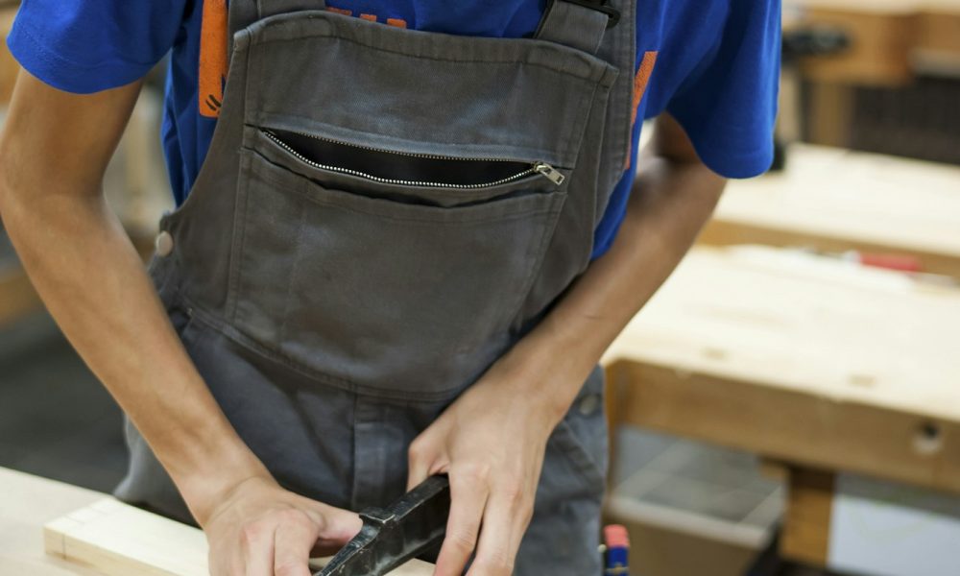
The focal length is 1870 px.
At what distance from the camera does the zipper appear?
4.2 feet
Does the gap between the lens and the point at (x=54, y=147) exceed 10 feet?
no
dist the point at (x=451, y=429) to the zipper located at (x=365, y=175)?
0.7 feet
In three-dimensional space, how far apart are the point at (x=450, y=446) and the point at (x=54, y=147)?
1.2 feet
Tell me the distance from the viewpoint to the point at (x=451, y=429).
4.5 feet
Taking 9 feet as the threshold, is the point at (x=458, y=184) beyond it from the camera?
no
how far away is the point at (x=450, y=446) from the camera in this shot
4.5 feet
